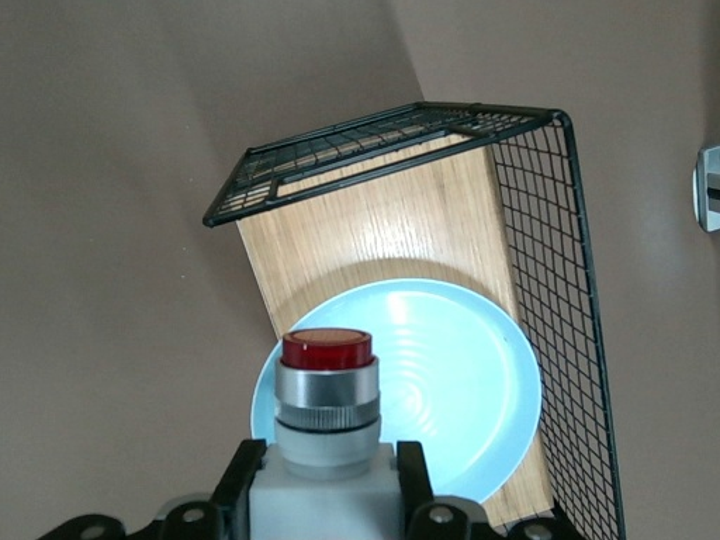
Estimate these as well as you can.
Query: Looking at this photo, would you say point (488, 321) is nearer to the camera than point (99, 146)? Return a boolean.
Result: true
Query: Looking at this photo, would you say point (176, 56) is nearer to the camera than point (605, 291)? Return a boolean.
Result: true
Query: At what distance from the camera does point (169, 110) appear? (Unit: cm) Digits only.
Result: 43.8
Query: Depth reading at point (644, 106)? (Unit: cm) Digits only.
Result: 48.5
